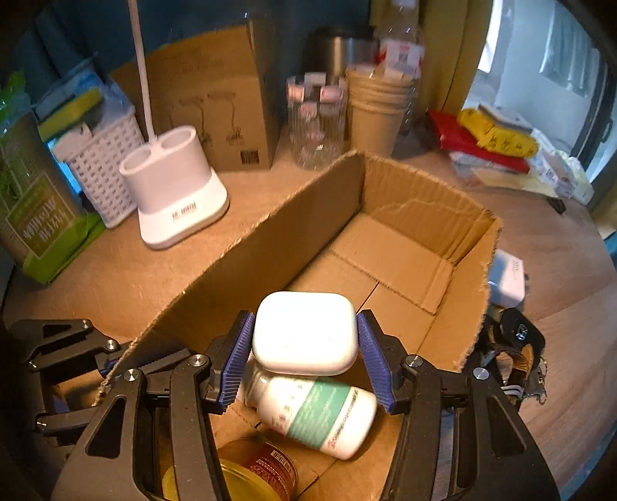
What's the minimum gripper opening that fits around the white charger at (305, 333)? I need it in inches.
roughly 1.9 inches
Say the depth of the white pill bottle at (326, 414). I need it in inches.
roughly 3.6 inches
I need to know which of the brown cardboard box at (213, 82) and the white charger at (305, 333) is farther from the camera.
the brown cardboard box
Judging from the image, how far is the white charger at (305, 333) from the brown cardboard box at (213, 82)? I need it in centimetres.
roughly 23.2 centimetres
